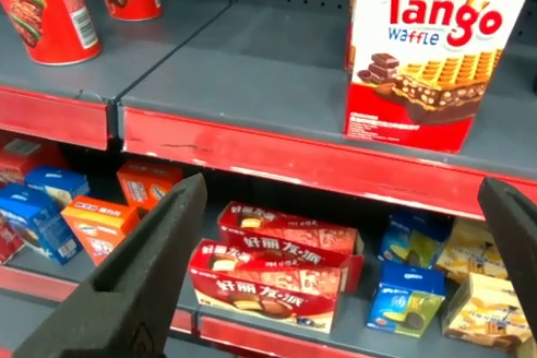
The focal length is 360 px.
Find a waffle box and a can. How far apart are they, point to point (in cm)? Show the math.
Waffle box: pixel (428, 44), depth ≈ 23.6 cm
Can: pixel (52, 23), depth ≈ 32.2 cm
Offset in the image plane ≈ 32.1 cm
Depth offset = 32.2 - 23.6 = 8.6 cm
Straight-line distance = sqrt(offset in the image plane^2 + depth offset^2) = sqrt(32.1^2 + 8.6^2) = 33.2 cm
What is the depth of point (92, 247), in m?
0.568
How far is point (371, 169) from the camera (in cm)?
29.8
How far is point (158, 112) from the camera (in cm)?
30.8
